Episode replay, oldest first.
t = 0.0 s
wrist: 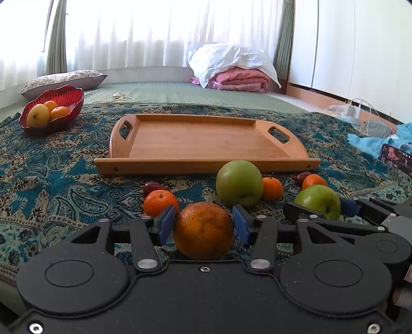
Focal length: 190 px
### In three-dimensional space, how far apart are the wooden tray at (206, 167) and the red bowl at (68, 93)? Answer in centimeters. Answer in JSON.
{"answer_cm": 54.8}

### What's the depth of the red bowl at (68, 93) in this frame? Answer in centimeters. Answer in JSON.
{"answer_cm": 48.5}

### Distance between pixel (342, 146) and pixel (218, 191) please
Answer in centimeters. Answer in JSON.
{"answer_cm": 47.3}

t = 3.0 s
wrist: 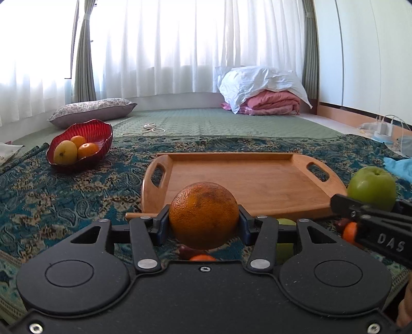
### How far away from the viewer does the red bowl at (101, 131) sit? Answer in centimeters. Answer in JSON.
{"answer_cm": 55.1}

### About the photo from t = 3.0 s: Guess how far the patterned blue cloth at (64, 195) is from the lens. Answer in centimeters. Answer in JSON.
{"answer_cm": 31.3}

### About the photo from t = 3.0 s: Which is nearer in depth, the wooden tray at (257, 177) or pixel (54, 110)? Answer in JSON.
{"answer": "wooden tray at (257, 177)"}

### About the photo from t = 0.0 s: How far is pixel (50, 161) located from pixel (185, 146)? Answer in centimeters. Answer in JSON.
{"answer_cm": 26.1}

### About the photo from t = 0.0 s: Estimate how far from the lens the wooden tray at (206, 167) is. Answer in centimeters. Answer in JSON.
{"answer_cm": 27.4}

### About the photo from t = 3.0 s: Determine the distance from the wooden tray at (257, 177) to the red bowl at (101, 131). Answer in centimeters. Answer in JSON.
{"answer_cm": 49.2}

